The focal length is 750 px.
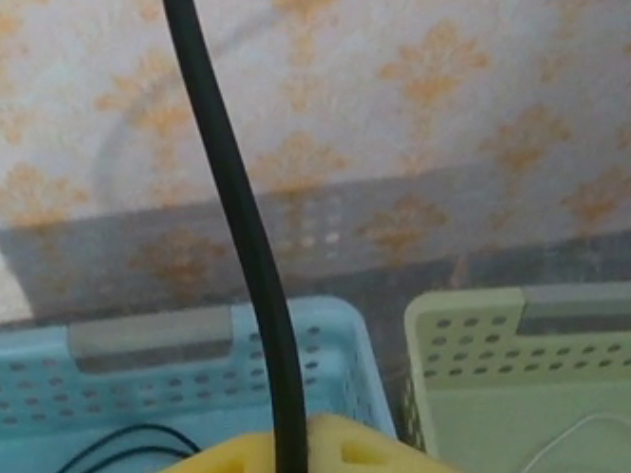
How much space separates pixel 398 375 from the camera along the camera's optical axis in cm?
45.5

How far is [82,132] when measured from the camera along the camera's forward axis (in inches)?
14.42

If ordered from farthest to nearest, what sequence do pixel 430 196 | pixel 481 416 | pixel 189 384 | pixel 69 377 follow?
pixel 430 196 → pixel 481 416 → pixel 189 384 → pixel 69 377

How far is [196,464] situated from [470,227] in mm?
438

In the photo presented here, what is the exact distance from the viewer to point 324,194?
44.3cm

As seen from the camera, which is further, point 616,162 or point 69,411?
point 616,162

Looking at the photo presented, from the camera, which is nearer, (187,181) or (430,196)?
(187,181)

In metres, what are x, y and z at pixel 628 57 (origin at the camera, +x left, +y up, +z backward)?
(-0.175, 0.101, -0.418)

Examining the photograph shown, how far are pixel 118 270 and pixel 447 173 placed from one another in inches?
8.19

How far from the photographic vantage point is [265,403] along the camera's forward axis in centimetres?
43.0

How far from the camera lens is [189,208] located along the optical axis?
42.5 centimetres

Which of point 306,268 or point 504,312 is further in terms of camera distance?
point 306,268

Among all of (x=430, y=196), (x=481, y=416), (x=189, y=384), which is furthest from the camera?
(x=430, y=196)

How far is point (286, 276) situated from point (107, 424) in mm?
145

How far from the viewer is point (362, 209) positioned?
0.46m

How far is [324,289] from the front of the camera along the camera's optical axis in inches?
19.53

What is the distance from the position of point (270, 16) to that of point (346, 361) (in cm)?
17.9

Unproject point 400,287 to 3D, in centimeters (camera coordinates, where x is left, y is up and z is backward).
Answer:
(-5.5, -3.3, -49.8)

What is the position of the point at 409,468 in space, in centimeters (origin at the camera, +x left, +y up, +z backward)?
(-1.0, -2.4, -7.9)

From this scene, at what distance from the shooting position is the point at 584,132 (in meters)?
0.46

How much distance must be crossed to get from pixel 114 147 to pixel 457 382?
232 mm

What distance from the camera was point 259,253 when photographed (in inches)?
3.36

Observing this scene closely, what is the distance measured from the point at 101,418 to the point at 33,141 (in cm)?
15.5
